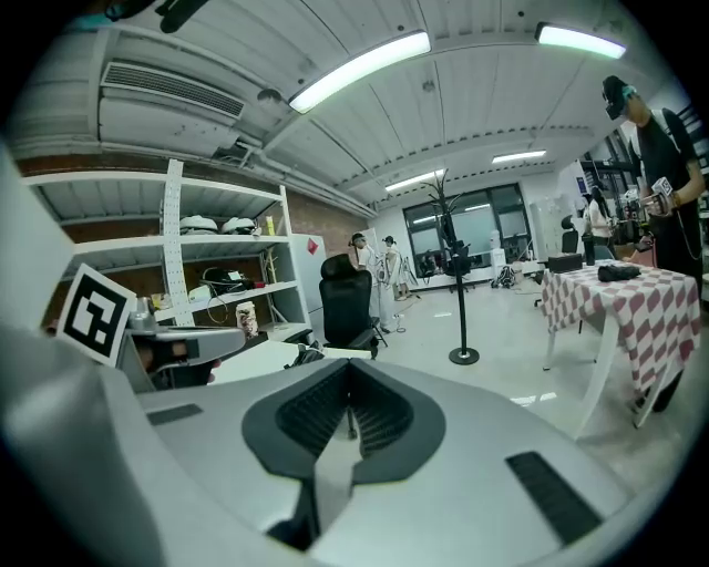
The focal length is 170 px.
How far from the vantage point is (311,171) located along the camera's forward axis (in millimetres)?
2583

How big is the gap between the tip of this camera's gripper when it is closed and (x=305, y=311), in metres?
1.513

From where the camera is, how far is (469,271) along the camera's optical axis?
11.478ft

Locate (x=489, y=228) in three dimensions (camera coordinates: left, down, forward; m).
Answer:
(-3.473, -1.305, 3.515)

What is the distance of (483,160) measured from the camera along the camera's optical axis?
2.591 m

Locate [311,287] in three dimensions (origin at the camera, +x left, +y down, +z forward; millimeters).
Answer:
(442, 83, 1738)

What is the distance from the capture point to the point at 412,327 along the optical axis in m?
2.369

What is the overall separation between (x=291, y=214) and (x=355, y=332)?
2.068 meters

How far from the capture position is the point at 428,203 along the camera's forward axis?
410.6 centimetres

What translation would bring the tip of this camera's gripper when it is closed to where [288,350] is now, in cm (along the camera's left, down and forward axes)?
(25.8, 23.7, 52.3)

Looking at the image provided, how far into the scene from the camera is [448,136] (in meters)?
1.992

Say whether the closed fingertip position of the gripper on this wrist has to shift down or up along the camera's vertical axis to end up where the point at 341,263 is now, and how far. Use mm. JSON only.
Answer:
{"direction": "up", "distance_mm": 180}

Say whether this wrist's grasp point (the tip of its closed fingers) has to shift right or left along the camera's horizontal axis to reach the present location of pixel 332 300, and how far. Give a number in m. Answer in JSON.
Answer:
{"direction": "left", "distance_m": 0.163}

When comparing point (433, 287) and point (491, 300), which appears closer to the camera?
point (491, 300)

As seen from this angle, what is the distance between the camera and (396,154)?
2.474 metres

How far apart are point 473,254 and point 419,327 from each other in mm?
2975

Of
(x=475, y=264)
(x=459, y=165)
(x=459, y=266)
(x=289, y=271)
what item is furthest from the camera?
(x=475, y=264)

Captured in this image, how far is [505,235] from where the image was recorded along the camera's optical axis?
337.7 centimetres

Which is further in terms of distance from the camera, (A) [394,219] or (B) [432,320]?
(A) [394,219]

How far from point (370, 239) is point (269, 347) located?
3.395m

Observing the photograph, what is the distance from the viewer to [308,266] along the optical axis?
1.737 meters

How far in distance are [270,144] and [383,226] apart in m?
3.693

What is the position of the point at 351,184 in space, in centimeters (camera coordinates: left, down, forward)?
(3.8, -192.1, 311.4)

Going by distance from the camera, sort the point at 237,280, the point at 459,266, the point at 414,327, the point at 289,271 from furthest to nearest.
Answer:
the point at 414,327
the point at 289,271
the point at 459,266
the point at 237,280

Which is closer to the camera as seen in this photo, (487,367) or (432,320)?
(487,367)

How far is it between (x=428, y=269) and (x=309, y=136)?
4.031 metres

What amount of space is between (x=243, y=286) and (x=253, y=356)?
2.083 ft
